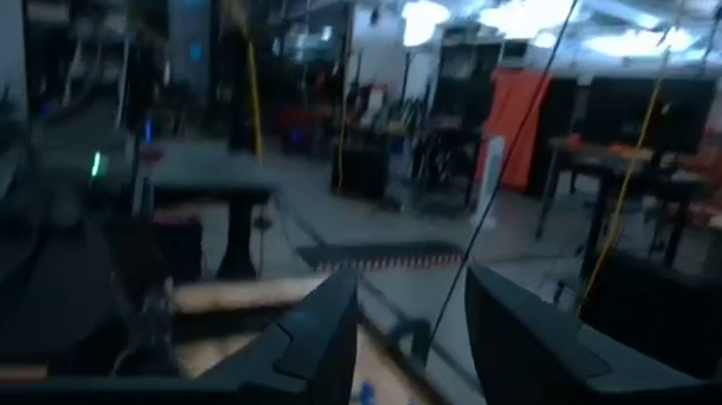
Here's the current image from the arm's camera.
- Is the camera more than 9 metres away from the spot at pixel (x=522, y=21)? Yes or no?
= No
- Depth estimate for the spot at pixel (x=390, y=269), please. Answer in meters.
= 3.29
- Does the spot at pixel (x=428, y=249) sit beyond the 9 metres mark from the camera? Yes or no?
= No
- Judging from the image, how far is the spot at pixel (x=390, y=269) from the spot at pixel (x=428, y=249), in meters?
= 0.59
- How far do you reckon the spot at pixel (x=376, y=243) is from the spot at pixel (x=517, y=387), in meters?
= 3.70
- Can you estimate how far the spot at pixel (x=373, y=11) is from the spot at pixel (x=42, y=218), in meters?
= 5.66
